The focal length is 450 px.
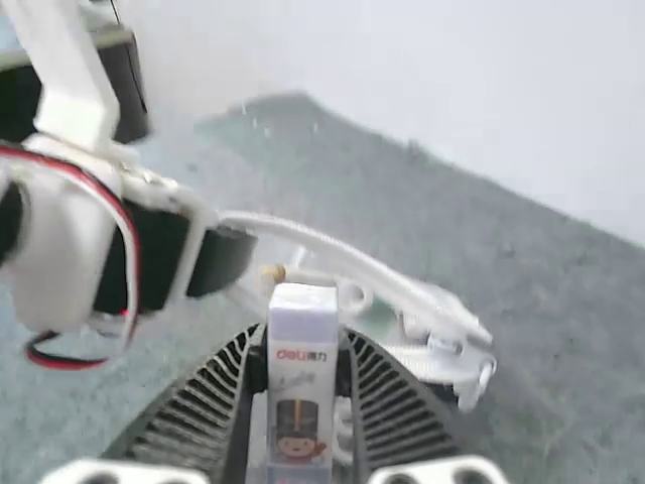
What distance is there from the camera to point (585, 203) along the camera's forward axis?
47.2 centimetres

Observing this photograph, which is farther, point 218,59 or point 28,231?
point 218,59

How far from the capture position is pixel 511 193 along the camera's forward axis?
1.705 ft

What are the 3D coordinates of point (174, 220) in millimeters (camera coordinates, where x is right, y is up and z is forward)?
(-44, 6, 127)

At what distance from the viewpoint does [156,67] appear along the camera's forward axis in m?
1.084

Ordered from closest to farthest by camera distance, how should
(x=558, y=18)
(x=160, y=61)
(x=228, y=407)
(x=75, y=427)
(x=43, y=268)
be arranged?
(x=228, y=407) → (x=43, y=268) → (x=75, y=427) → (x=558, y=18) → (x=160, y=61)

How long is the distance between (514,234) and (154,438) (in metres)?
0.439

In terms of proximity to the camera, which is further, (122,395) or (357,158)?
(357,158)

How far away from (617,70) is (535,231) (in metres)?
0.161

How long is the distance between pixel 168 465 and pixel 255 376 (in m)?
0.040

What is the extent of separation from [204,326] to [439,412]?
0.301m

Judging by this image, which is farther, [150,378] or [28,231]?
[150,378]

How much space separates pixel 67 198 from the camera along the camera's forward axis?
0.110 meters

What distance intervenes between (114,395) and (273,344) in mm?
256

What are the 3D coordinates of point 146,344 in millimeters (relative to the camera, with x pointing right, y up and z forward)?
(-142, -78, 349)

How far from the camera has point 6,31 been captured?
3.781 feet

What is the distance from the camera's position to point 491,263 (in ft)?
1.400

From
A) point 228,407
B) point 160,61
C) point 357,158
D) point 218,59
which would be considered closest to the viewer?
point 228,407

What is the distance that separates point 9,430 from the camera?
0.968ft

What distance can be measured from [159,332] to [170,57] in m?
0.837

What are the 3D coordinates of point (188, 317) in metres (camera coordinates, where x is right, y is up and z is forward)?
(-0.117, -0.061, 0.370)

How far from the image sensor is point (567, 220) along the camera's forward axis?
47.9 cm

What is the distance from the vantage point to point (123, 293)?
12.4 centimetres
